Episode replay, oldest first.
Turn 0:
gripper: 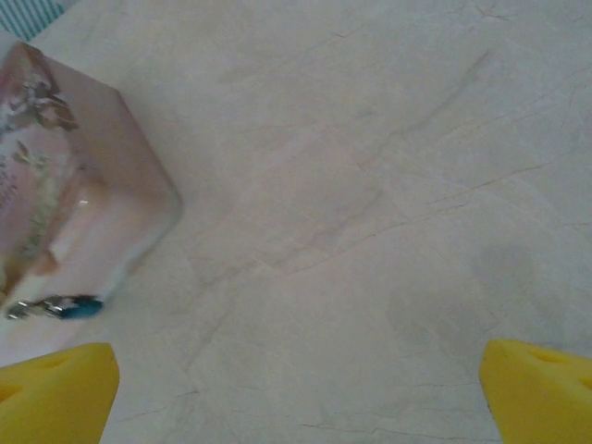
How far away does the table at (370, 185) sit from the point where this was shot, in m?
0.225 m.
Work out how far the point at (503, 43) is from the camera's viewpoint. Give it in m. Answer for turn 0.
0.197 m.
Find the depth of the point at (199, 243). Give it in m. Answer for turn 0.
0.288 m.
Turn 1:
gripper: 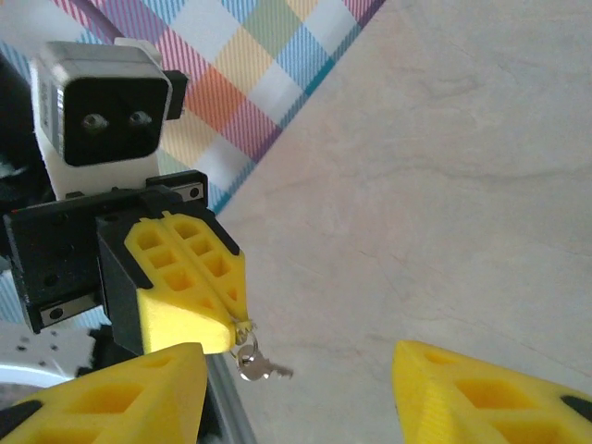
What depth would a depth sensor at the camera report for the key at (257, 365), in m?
0.143 m.
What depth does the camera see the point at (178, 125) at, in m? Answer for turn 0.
0.313 m.
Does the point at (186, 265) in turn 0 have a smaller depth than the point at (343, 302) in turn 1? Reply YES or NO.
YES.
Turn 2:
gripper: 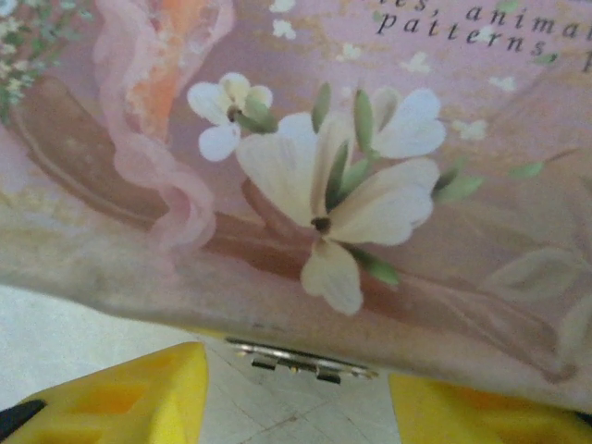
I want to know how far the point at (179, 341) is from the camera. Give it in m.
0.127 m.
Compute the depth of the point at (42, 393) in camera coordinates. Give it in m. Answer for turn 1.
0.068 m.
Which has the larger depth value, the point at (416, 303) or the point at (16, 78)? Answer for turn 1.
The point at (416, 303).
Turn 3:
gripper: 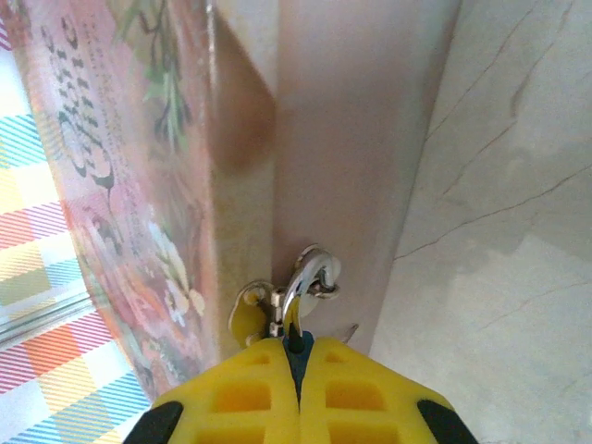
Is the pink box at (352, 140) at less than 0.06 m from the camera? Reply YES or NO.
NO.
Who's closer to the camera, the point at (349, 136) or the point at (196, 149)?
The point at (196, 149).
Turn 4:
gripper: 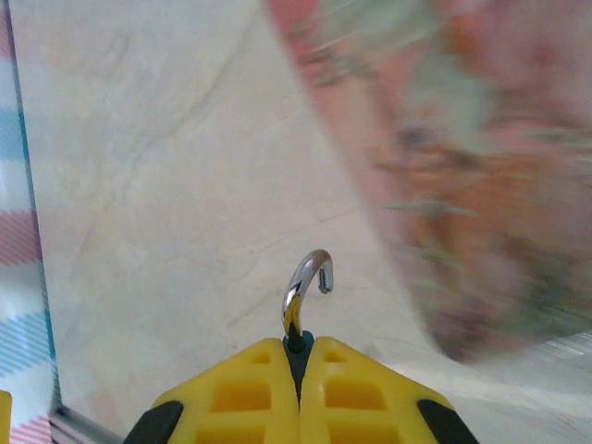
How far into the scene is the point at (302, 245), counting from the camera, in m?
0.265 m.
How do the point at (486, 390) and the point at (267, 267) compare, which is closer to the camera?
The point at (486, 390).
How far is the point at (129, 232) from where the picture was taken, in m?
0.408 m.
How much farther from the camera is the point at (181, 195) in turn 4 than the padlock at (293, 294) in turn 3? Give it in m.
0.258 m.
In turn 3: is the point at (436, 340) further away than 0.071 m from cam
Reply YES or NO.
YES.
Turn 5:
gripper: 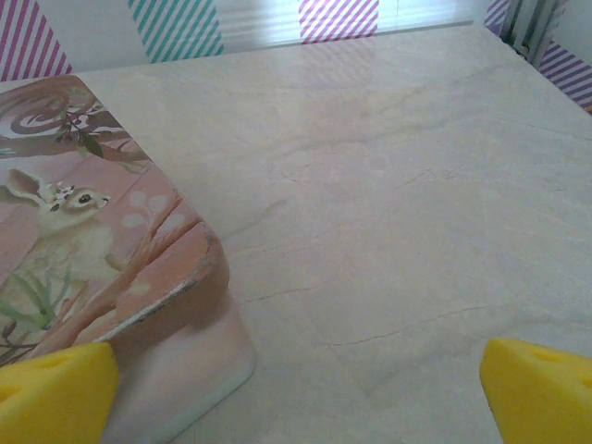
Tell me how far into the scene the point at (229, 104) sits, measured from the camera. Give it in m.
0.331 m.
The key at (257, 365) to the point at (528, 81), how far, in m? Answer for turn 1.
0.403 m.
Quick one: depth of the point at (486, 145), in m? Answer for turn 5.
0.264 m.
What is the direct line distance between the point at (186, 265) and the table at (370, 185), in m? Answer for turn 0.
0.160 m.
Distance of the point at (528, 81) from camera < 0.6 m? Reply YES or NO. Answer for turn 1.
YES.
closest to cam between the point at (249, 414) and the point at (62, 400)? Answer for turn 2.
The point at (62, 400).
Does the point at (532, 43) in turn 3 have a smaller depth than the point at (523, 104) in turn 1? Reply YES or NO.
YES.
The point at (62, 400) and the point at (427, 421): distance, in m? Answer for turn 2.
0.067 m.
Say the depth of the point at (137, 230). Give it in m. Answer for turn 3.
0.111 m.
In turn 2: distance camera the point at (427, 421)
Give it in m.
0.068 m.
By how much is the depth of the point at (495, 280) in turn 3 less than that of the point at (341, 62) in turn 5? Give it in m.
0.249 m.
